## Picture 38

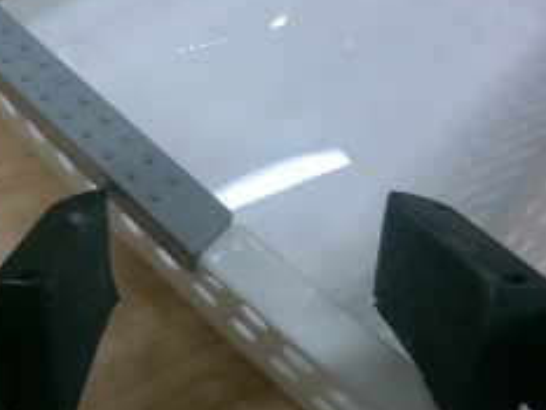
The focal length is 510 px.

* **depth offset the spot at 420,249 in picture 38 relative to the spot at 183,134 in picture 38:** -9.9 centimetres.
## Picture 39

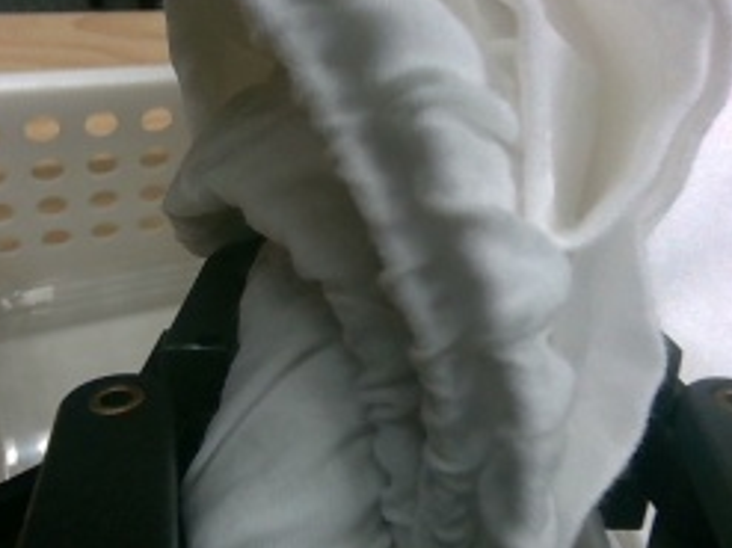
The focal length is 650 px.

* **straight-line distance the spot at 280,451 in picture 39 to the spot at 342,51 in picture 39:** 4.3 centimetres.
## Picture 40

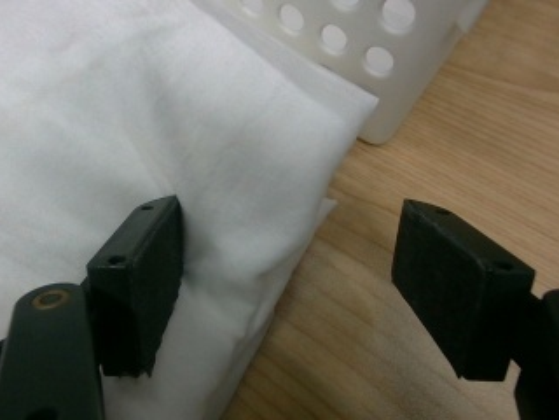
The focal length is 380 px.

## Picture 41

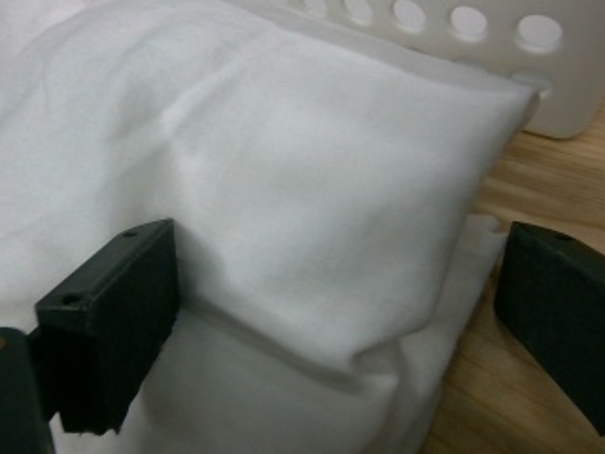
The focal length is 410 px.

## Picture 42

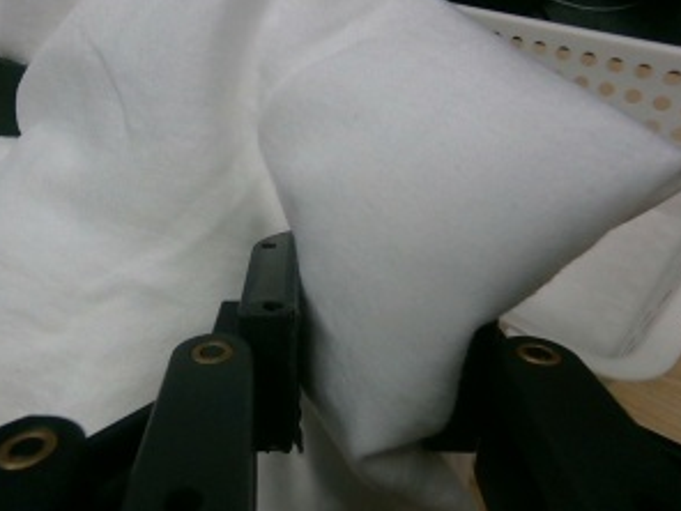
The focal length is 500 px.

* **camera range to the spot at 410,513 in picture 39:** 7.2 centimetres.
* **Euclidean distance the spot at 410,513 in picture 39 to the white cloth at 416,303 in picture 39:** 2.4 centimetres.
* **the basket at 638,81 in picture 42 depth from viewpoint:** 29.7 centimetres.
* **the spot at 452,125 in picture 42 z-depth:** 8.4 centimetres.
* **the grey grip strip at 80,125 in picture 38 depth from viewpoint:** 10.6 centimetres.
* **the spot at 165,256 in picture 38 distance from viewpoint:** 13.1 centimetres.
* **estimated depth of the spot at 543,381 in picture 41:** 9.2 centimetres.
